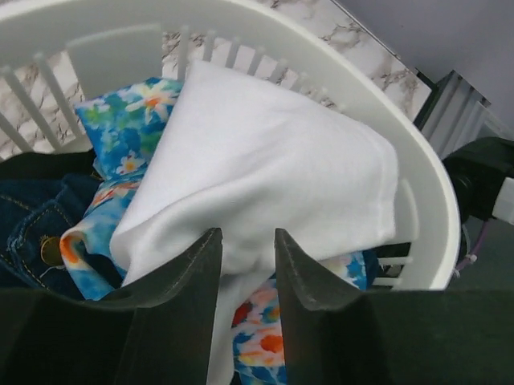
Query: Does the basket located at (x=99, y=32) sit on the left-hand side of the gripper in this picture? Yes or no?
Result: yes
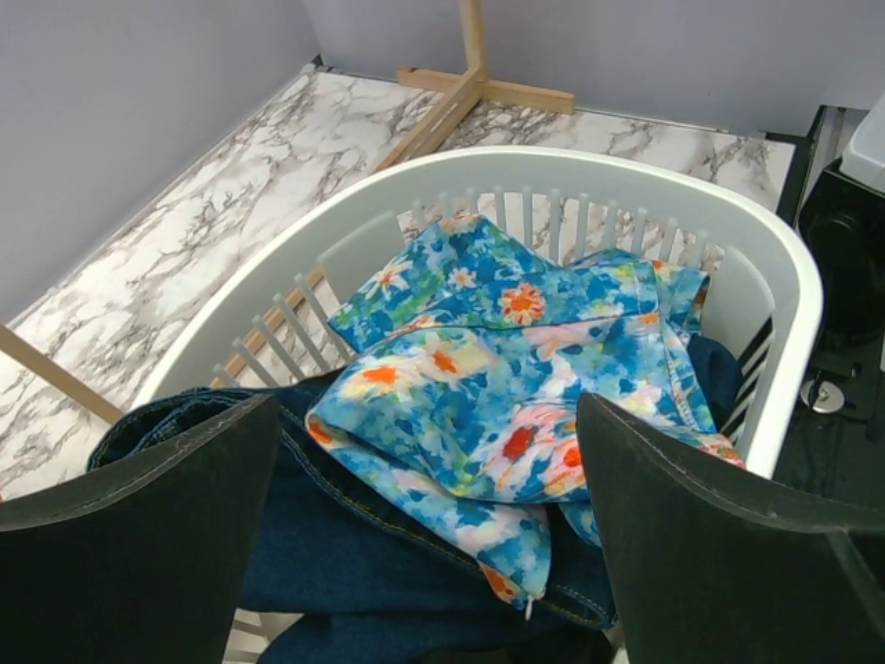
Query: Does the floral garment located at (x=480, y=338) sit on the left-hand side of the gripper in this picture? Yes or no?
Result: no
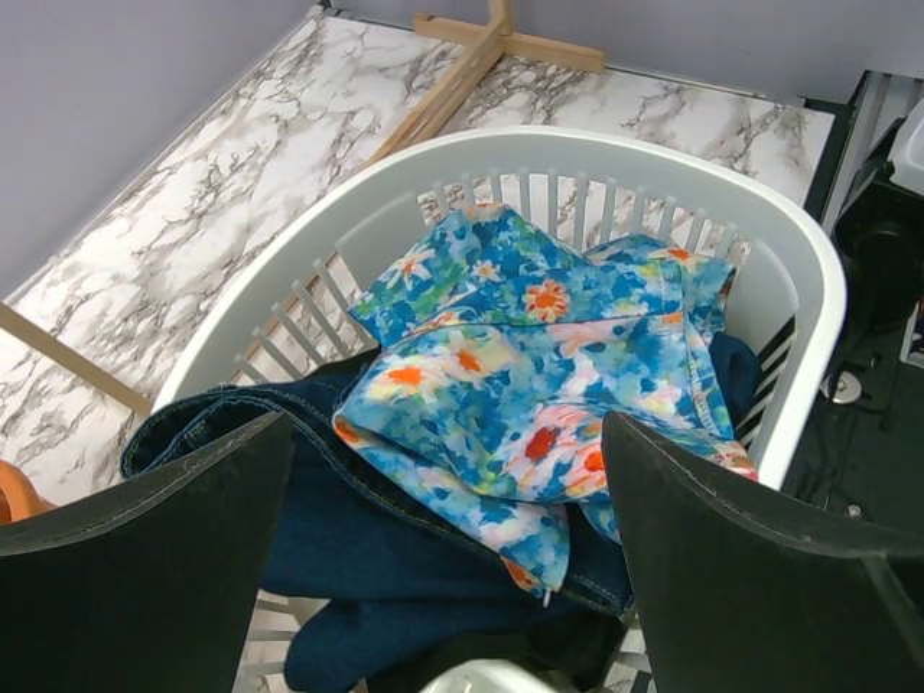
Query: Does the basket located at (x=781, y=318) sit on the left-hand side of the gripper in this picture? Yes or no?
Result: no
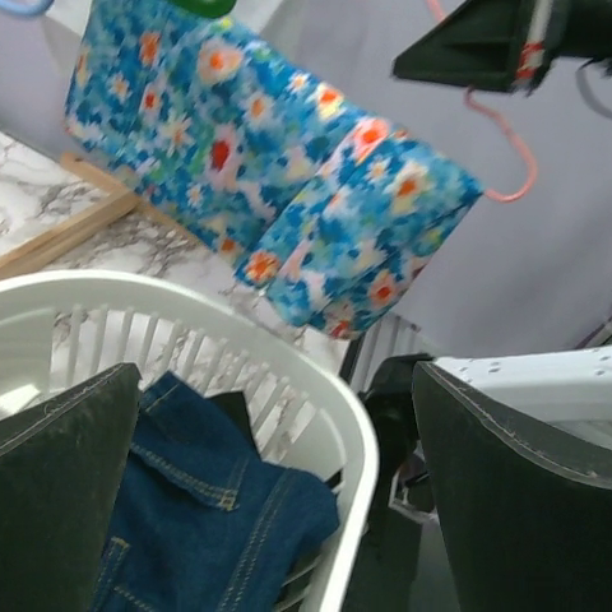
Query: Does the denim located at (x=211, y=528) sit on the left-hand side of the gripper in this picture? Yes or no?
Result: yes
